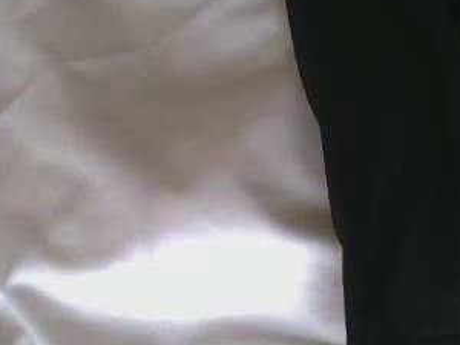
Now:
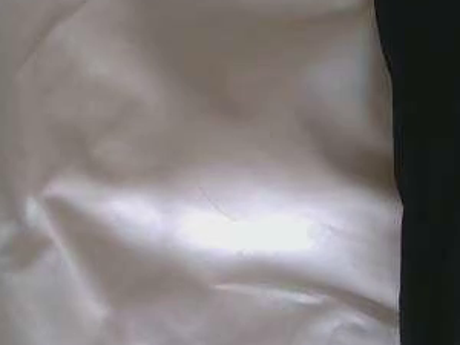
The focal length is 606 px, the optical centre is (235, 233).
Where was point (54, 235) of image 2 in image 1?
[24, 323]
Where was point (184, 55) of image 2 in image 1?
[124, 131]
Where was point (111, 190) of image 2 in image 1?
[71, 272]
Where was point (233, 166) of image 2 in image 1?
[184, 234]
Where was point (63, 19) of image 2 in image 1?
[5, 107]
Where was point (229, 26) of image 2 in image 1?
[163, 97]
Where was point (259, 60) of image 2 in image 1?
[196, 127]
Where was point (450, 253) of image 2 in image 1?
[398, 292]
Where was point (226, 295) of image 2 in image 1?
out of view
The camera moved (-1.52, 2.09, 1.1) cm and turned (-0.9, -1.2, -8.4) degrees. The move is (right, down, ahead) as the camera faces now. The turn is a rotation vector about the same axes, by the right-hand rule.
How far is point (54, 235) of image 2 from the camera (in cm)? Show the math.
Same point in image 1: (24, 323)
Lens distortion: small
With the camera's turn undone = (24, 323) rotated by (0.9, 1.2, 8.4) degrees = (28, 282)
Shift in y = 282 − 235 = 47 px
Pixels from centre = 282 − 233 = 49 px
Depth = (focal length × move down − pixels from centre × move ahead) ÷ shift = (606 × 2.09 − 49 × 1.1) ÷ 47 = (1266.54 − 53.9) ÷ 47 = 1212.64 ÷ 47 = 25.8 cm
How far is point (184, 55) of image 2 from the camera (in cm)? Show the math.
Same point in image 1: (124, 131)
Lens distortion: small
With the camera's turn undone = (124, 131) rotated by (0.9, 1.2, 8.4) degrees = (153, 107)
Shift in y = 107 − 55 = 52 px
Pixels from centre = 107 − 233 = -126 px
Depth = (focal length × move down − pixels from centre × move ahead) ÷ shift = (606 × 2.09 − (-126) × 1.1) ÷ 52 = (1266.54 − (-138.6)) ÷ 52 = 1405.14 ÷ 52 = 27.0 cm
